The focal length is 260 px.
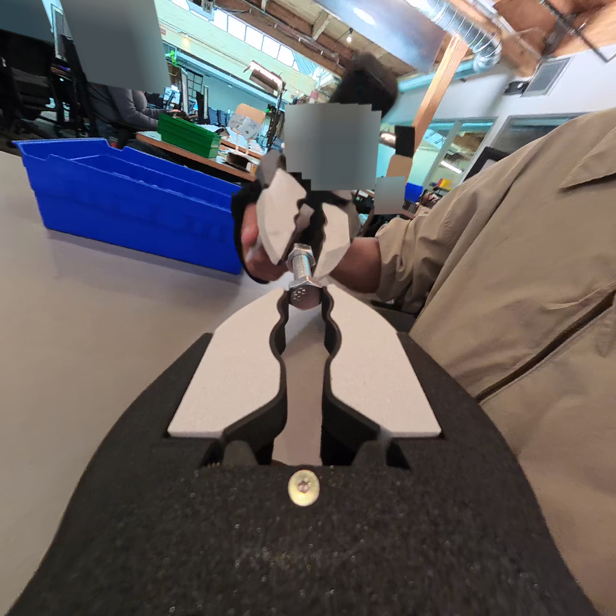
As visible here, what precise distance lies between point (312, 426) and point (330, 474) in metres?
0.212

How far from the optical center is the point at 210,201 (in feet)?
1.790

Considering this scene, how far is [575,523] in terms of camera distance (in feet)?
0.670

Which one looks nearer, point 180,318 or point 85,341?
point 85,341

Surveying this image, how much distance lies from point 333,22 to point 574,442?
686.0cm

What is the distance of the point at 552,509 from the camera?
216 millimetres

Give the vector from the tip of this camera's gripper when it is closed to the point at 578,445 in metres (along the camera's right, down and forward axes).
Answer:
(0.231, 0.126, 0.076)

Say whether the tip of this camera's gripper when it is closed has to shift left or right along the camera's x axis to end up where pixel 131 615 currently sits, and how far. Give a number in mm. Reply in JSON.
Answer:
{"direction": "left", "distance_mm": 23}

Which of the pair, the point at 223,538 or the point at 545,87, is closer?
the point at 223,538

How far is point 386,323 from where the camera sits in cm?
9.9

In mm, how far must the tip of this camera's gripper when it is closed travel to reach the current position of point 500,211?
329

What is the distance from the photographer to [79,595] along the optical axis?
0.038 metres

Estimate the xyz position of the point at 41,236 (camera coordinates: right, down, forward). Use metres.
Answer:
(-0.349, -0.093, 0.338)

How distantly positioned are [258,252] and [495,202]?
321 mm

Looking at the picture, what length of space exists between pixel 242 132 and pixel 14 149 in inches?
86.45

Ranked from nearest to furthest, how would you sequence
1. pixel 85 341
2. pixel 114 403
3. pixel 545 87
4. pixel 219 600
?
pixel 219 600
pixel 114 403
pixel 85 341
pixel 545 87

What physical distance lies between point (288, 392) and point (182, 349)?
11.9cm

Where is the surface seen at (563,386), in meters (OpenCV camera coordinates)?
(0.238, 0.073, 0.241)

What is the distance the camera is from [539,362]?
26.6 centimetres

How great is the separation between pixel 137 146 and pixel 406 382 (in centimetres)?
211.5

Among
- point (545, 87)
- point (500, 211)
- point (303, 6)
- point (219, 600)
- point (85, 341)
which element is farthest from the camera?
point (303, 6)

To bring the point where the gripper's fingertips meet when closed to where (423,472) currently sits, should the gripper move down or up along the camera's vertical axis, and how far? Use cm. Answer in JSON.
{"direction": "down", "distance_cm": 4.4}

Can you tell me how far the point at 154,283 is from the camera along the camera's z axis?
343 millimetres

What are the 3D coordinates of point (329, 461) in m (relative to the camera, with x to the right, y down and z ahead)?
(0.018, 0.132, 0.223)

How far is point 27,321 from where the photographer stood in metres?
0.232

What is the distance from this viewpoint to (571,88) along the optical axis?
2.938 m

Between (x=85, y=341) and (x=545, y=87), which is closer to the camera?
(x=85, y=341)
